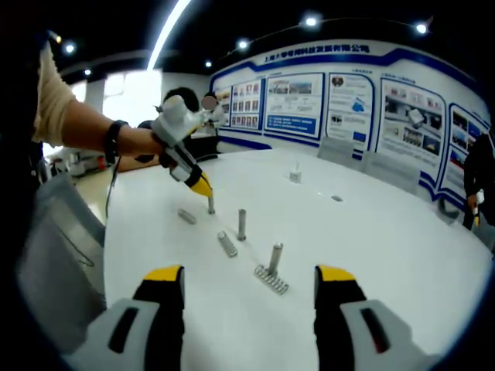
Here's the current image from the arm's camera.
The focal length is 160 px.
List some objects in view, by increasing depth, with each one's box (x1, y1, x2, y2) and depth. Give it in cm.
metal spring: [254, 265, 288, 295]; 18.8 cm
metal spring: [217, 231, 237, 257]; 24.3 cm
metal spring: [178, 209, 196, 224]; 30.9 cm
small white bottle: [289, 162, 302, 183]; 54.4 cm
blue white poster board: [326, 73, 374, 151]; 159.1 cm
gray chair: [317, 137, 362, 171]; 181.6 cm
blue white poster board: [265, 73, 324, 138]; 225.7 cm
blue white poster board: [230, 80, 263, 130]; 311.8 cm

